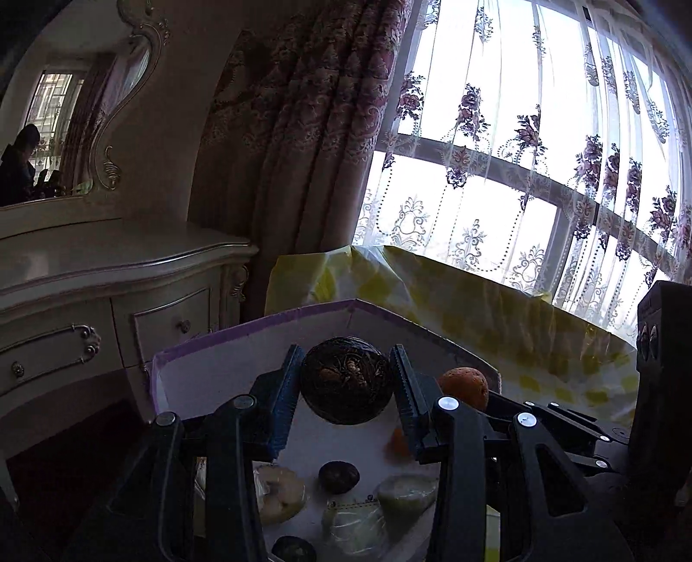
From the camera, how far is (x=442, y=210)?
0.69 m

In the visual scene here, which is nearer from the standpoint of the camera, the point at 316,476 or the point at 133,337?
the point at 316,476

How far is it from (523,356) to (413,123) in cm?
72.6

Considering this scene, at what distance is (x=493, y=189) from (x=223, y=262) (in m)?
0.72

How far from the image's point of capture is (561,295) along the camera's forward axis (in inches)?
24.74

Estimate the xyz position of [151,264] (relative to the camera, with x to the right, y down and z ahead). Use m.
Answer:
(-0.318, -0.037, 0.345)

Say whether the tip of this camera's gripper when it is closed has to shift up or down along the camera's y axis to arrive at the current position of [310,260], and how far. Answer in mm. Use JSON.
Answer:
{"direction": "up", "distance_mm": 75}

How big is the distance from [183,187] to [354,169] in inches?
25.04

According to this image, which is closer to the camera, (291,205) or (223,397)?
(223,397)

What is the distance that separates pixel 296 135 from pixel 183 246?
347 mm

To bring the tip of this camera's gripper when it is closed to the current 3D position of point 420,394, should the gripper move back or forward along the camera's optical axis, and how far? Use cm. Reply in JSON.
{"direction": "back", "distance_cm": 4.9}

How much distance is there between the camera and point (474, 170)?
639 mm

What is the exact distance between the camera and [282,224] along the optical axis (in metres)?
0.61

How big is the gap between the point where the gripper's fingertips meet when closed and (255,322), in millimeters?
184

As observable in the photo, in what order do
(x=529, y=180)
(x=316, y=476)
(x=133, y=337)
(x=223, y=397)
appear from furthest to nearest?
(x=529, y=180) → (x=133, y=337) → (x=223, y=397) → (x=316, y=476)

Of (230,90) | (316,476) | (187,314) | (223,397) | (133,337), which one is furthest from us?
(230,90)

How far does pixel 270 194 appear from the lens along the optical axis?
602 millimetres

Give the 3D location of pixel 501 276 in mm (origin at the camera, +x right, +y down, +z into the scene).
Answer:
(428, -29, 656)

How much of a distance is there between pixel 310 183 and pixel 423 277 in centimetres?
36.4

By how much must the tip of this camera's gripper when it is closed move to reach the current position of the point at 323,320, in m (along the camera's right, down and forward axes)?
(-0.034, 0.012, 0.244)

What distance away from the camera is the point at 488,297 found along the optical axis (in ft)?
2.02

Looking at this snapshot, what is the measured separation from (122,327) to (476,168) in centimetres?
90.6

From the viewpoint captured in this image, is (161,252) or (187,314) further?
(187,314)

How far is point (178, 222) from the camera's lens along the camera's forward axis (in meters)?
0.64

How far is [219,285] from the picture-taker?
583 millimetres

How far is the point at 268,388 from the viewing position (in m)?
0.09

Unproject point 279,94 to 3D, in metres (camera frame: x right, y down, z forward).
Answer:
(-0.191, -0.538, 0.586)
